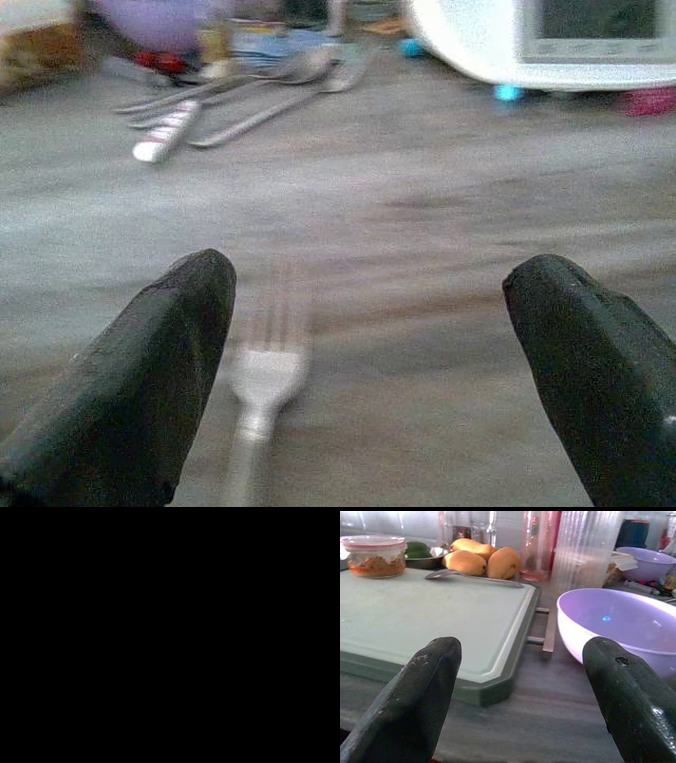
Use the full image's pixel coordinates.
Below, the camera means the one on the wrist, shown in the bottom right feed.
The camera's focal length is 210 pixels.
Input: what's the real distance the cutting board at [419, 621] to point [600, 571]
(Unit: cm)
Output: They're about 29.3 cm apart.
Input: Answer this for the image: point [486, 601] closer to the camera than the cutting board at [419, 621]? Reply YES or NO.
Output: NO
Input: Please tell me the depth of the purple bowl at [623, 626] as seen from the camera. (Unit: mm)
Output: Roughly 257 mm.
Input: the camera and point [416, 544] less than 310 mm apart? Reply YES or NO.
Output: NO
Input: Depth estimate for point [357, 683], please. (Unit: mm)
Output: Around 191 mm.
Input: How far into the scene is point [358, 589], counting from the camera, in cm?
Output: I'd say 32.8 cm.
